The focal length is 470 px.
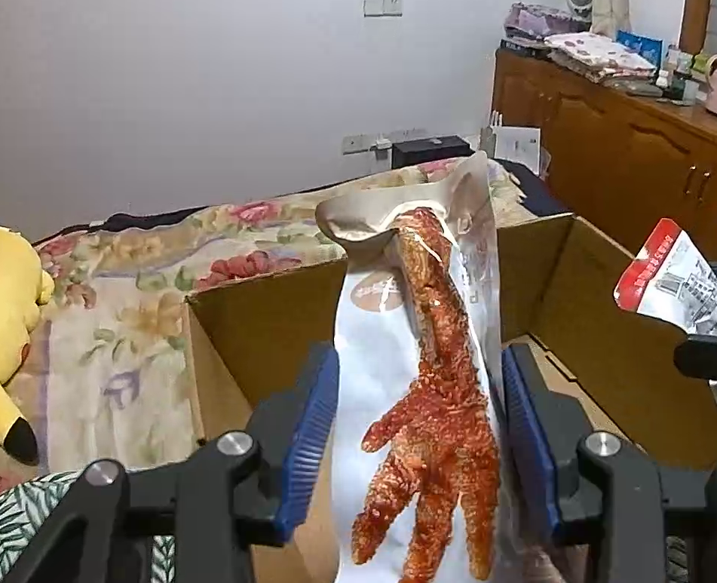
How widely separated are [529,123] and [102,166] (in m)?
1.852

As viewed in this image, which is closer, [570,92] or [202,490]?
[202,490]

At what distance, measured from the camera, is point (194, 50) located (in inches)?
59.35

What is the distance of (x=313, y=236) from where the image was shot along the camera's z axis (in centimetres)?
106.8

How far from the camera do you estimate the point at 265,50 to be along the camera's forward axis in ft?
5.282

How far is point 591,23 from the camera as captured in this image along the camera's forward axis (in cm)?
161.8

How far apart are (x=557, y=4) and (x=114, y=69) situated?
6.798ft

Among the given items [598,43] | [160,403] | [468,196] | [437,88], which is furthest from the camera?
[437,88]

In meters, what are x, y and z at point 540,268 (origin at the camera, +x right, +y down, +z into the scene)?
(0.153, -0.018, 0.370)

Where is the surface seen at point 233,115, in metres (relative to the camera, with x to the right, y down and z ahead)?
(-0.521, -0.686, 1.724)

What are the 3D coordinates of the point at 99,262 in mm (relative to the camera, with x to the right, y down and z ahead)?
(-602, -48, 950)

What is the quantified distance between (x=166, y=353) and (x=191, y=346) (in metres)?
0.610

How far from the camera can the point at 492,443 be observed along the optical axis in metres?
0.109

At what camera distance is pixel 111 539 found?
0.061m

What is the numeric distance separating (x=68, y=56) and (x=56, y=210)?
0.640m

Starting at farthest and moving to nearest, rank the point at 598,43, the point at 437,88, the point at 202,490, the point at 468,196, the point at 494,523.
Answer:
the point at 437,88 > the point at 598,43 > the point at 468,196 > the point at 494,523 > the point at 202,490

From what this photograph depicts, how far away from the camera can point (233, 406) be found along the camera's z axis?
0.934ft

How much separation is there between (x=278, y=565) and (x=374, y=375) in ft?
0.523

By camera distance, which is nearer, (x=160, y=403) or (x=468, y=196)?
(x=468, y=196)

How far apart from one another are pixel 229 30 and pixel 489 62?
1225mm

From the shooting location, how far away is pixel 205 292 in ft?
0.914

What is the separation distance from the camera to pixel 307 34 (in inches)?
63.86

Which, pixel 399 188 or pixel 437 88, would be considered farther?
pixel 437 88
